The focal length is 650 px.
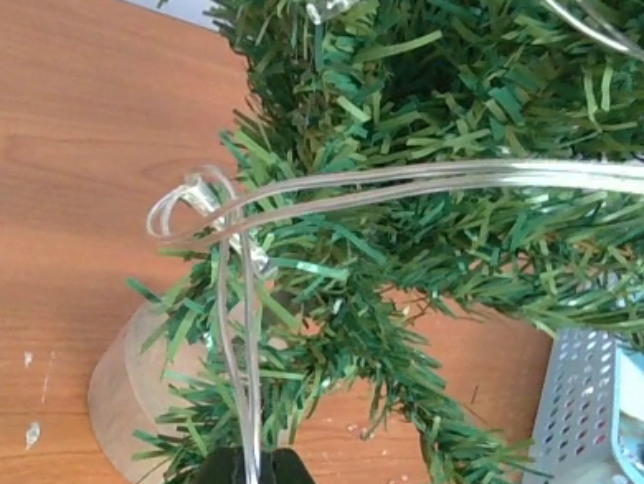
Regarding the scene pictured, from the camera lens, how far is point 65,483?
0.909ft

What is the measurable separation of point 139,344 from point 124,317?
0.071 m

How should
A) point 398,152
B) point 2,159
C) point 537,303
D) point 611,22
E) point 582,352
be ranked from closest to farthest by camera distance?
point 611,22
point 398,152
point 537,303
point 2,159
point 582,352

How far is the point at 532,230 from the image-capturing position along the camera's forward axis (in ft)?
0.675

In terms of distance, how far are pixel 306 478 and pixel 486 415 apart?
0.437 m

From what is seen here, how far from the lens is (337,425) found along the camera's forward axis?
0.396m

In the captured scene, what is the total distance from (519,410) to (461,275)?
0.336 metres

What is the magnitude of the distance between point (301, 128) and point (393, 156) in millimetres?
25

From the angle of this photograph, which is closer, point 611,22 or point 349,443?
point 611,22

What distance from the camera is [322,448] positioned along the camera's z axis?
0.378 m

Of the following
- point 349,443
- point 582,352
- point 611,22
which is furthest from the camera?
point 582,352

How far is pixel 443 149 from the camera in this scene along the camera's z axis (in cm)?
16.7

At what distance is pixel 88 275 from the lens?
1.153 feet

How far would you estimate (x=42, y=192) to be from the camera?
0.366 meters

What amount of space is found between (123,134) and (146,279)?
0.120 m

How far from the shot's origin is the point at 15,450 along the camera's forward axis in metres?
0.272

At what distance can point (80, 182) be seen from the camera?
387 mm

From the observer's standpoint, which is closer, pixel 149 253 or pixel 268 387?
pixel 268 387

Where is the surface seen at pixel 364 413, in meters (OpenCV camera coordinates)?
(0.026, 0.109, 0.415)

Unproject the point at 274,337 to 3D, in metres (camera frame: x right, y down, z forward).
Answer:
(-0.014, 0.029, 0.193)

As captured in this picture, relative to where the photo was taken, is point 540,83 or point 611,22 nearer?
point 611,22

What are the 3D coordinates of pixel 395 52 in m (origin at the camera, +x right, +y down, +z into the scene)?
(0.016, -0.041, 0.143)

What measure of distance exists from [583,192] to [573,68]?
6.4 cm
